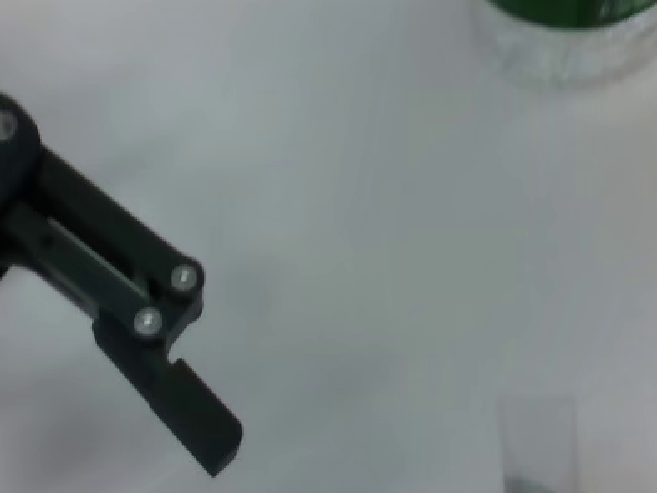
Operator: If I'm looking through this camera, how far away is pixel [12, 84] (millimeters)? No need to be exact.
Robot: 339 millimeters.
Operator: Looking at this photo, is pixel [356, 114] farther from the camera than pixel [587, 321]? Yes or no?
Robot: Yes.
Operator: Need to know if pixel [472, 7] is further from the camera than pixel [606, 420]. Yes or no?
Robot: Yes.
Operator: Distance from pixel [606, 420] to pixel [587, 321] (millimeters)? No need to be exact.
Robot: 27 millimeters.
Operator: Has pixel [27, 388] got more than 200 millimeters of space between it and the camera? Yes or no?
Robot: Yes.
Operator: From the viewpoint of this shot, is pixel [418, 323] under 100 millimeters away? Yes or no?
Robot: No.
